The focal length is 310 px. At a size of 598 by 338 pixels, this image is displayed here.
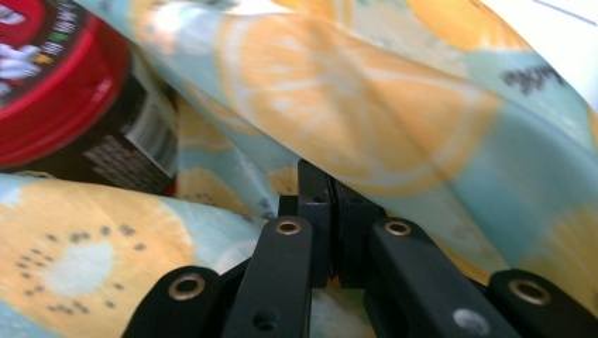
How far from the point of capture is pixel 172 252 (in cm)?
7.7

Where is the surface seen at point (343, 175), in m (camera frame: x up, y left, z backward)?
(-0.002, -0.013, -0.089)

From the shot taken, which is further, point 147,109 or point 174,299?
point 147,109

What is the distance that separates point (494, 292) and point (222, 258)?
0.060m

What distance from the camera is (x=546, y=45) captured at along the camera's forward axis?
0.161m

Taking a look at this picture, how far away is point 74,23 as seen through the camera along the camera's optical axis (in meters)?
0.084

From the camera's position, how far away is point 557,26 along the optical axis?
0.167 meters

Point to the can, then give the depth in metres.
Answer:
[48,78], 0.077 metres

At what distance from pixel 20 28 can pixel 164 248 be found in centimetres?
7.0

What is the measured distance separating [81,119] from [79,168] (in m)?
0.015

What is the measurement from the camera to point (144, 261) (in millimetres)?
76

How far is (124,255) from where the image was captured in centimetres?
7.6

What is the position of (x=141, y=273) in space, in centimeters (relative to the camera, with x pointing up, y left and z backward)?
(-2.6, 3.9, -7.5)

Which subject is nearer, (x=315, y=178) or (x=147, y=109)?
(x=315, y=178)

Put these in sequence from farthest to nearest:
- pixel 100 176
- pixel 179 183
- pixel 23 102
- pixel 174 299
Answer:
1. pixel 179 183
2. pixel 100 176
3. pixel 23 102
4. pixel 174 299

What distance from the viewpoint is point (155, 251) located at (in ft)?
0.253

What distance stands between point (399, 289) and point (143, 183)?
0.100 meters

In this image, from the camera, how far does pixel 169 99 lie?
0.127 m
